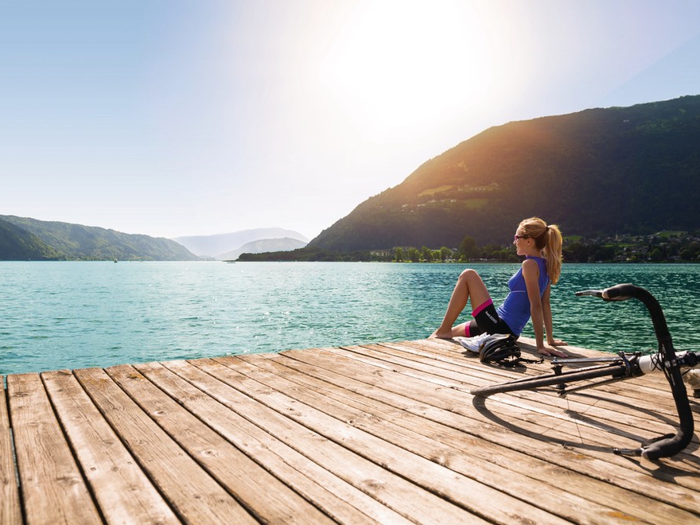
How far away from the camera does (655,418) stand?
363 cm

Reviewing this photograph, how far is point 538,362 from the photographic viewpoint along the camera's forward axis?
563 centimetres

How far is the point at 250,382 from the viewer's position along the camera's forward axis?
4.90 meters

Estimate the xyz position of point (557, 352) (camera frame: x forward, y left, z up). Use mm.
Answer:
(6100, -2759, -1206)

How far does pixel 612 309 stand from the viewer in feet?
117

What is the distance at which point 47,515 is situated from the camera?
2.14 m

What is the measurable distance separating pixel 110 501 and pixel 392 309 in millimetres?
32888

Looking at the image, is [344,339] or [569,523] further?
[344,339]

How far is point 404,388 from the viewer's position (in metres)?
4.64

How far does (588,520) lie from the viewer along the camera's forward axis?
2.09 m

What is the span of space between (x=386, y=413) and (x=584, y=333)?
22224 millimetres

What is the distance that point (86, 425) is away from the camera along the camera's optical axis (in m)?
3.41

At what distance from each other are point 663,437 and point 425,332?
21.4 m

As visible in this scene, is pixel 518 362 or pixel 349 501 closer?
pixel 349 501

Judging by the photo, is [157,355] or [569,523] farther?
[157,355]

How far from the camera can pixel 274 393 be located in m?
4.45

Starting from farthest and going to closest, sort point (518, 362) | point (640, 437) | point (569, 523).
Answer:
1. point (518, 362)
2. point (640, 437)
3. point (569, 523)

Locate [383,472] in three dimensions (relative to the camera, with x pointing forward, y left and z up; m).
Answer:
(2.64, -0.19, -1.22)

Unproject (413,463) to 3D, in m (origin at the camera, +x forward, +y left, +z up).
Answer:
(2.78, -0.38, -1.22)

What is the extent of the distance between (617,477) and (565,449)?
44 centimetres

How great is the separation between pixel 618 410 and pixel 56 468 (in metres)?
4.15

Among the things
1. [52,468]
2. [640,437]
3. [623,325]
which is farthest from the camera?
[623,325]

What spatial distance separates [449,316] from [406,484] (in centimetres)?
526
